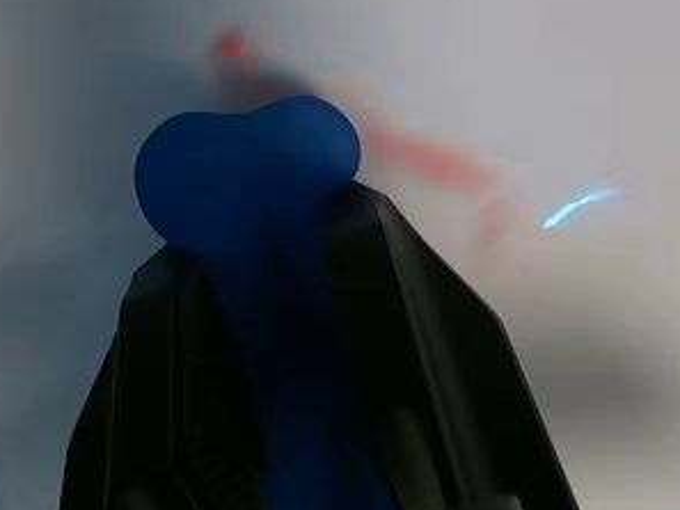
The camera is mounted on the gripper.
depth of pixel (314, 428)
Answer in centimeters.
12.1 centimeters
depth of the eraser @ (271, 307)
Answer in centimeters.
12.2 centimeters
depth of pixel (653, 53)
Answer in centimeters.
12.1 centimeters
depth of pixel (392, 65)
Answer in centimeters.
13.0 centimeters
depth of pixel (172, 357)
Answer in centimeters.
10.1 centimeters
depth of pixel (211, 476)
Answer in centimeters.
9.6 centimeters
